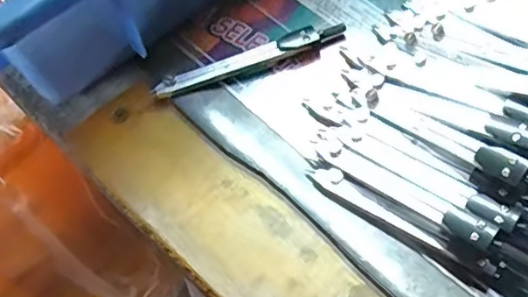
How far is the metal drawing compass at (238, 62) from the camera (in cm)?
31.3
